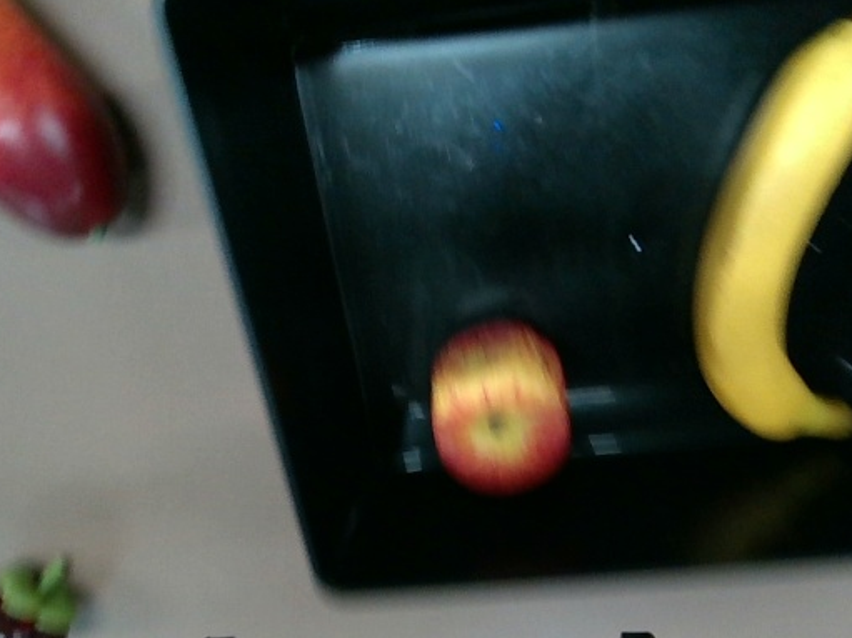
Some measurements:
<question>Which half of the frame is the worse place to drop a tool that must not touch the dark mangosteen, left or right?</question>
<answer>left</answer>
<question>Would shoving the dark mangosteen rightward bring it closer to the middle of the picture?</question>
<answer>yes</answer>
